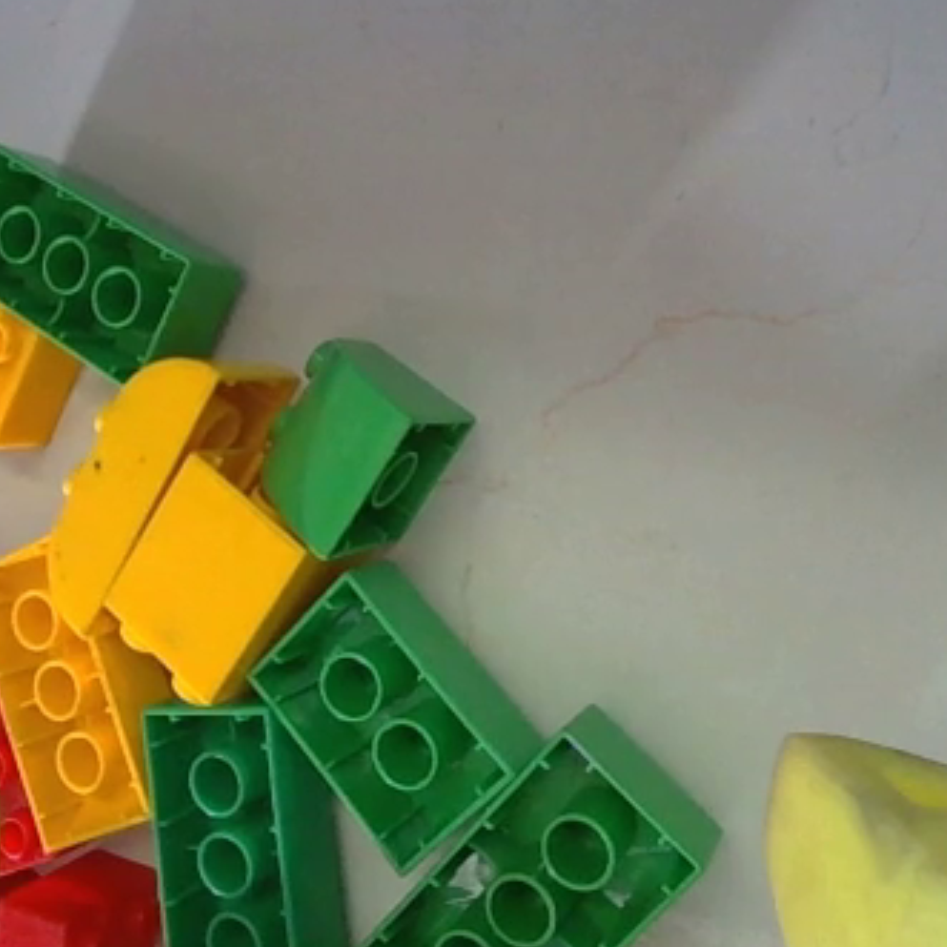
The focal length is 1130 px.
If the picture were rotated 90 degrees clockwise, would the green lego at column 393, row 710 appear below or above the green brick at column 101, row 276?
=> below
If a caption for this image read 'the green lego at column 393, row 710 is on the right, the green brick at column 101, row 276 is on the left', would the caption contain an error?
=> no
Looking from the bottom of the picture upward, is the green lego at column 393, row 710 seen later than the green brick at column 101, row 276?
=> no
